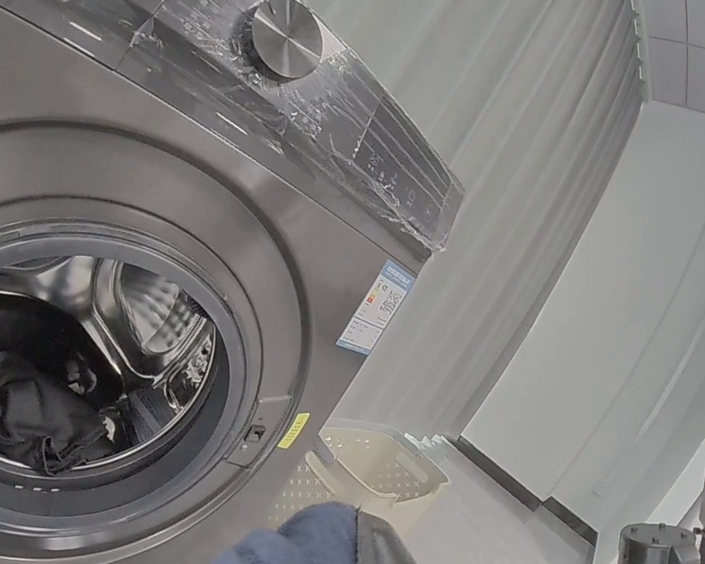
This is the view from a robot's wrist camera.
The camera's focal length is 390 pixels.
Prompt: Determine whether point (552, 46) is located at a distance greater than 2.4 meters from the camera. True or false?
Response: False.

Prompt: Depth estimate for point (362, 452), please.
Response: Approximately 1.01 meters.

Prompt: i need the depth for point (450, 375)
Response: Approximately 1.95 meters.

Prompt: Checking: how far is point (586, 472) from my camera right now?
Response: Approximately 2.02 meters.

